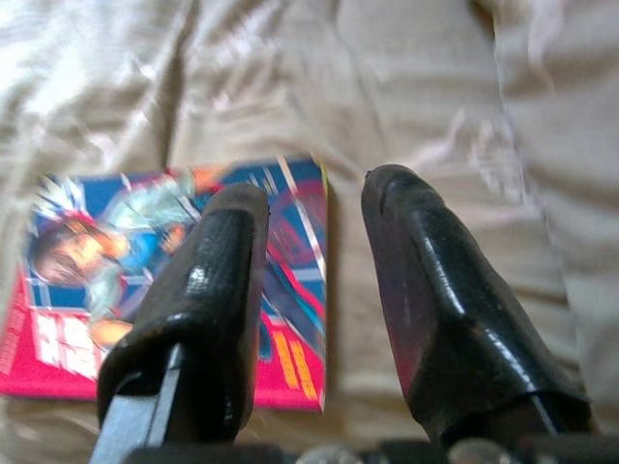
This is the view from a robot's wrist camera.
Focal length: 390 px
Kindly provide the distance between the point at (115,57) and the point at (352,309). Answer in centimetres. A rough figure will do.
29

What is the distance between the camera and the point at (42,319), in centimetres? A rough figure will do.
25

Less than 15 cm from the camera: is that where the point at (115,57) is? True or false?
False.

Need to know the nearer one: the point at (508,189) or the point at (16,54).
point at (508,189)

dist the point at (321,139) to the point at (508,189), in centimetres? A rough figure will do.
13

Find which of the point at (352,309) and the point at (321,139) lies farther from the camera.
point at (321,139)

